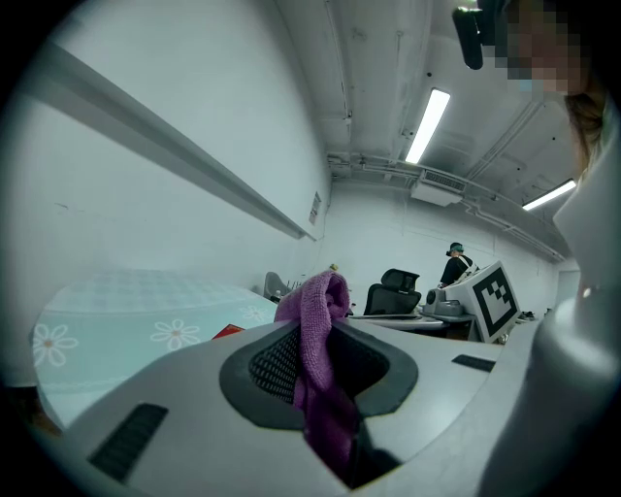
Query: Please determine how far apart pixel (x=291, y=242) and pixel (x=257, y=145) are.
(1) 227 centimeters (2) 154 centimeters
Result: 2
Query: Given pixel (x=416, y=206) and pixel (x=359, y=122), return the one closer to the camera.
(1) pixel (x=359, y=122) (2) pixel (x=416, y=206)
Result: 1
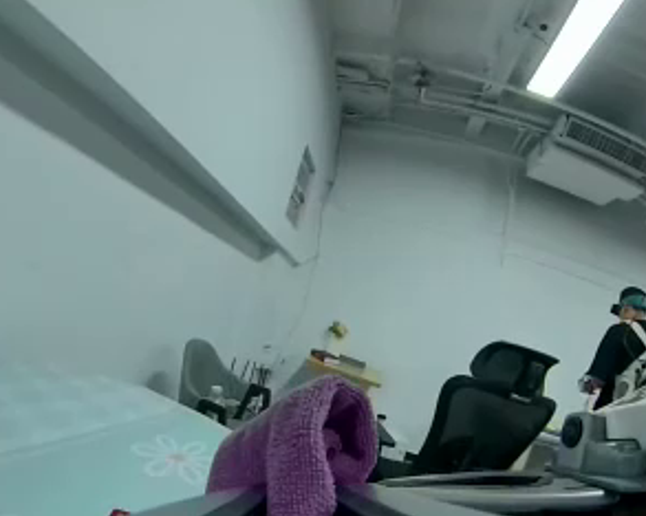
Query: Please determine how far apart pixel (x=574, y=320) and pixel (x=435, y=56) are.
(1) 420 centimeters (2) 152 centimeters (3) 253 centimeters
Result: 3
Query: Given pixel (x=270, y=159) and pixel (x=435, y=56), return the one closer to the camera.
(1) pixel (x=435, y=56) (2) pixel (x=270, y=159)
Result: 2
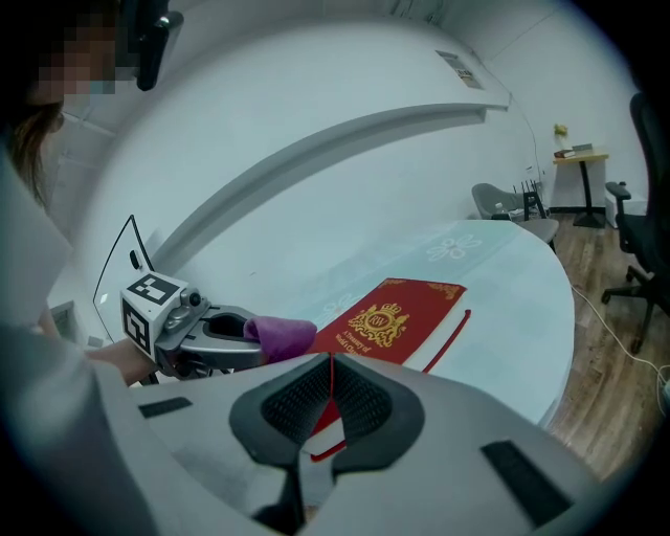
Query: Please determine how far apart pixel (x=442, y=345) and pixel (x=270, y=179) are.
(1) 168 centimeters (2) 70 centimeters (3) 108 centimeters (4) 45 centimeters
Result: 3
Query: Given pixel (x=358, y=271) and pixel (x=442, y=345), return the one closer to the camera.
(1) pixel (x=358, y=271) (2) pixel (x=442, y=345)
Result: 2
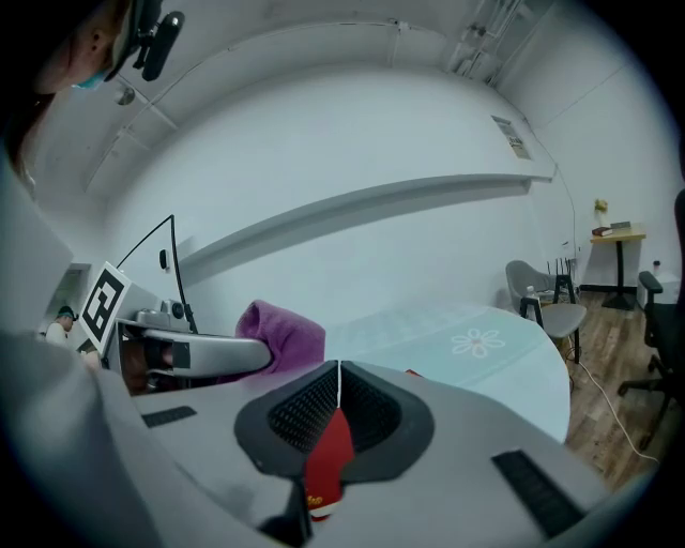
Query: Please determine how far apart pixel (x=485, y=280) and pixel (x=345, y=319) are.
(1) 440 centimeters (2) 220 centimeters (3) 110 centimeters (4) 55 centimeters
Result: 3
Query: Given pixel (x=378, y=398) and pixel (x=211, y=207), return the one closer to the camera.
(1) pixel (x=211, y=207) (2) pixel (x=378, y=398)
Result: 2
